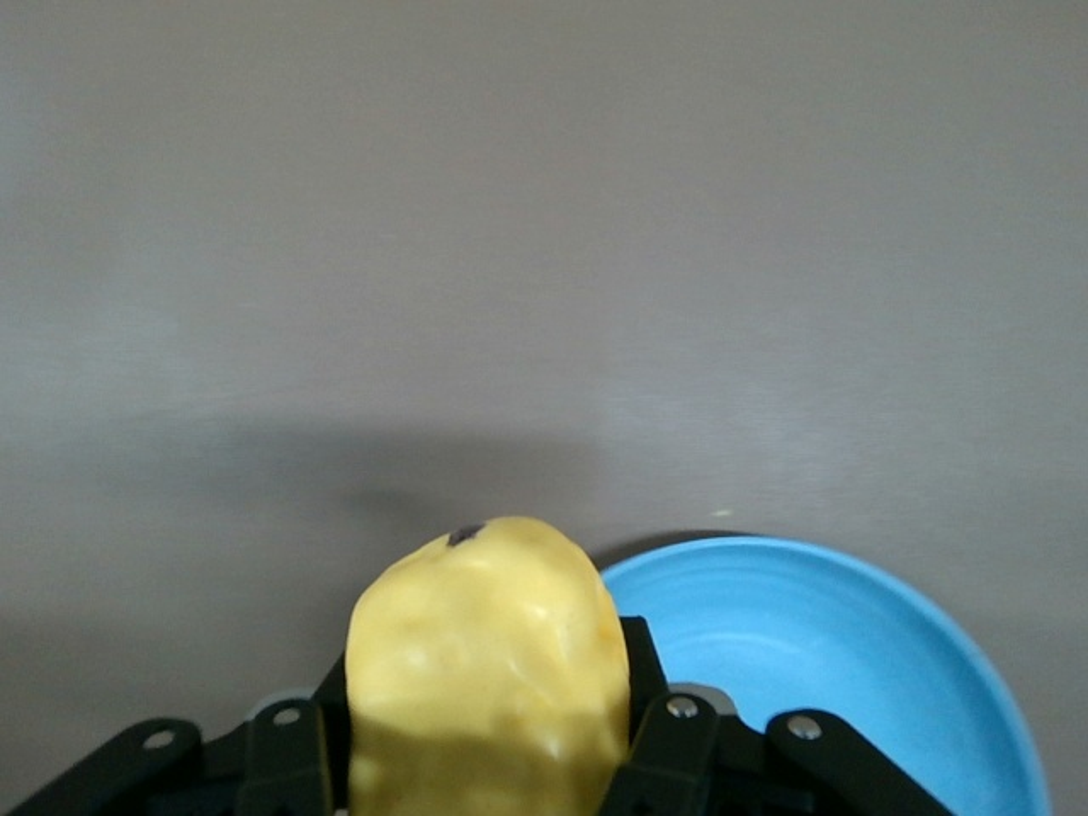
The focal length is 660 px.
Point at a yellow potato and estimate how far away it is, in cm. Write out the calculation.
Location: (488, 684)
Endpoints: (345, 666), (628, 666)
Size in the image = 628 - 345 = 283 px
Real size: about 5.8 cm
Distance from the camera = focal length * real size / size in the image = 660 * 5.8 / 283 = 13.5 cm
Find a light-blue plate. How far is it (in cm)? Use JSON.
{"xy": [784, 624], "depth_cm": 24.2}
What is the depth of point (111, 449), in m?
0.27
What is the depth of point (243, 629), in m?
0.26
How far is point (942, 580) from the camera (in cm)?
24.7
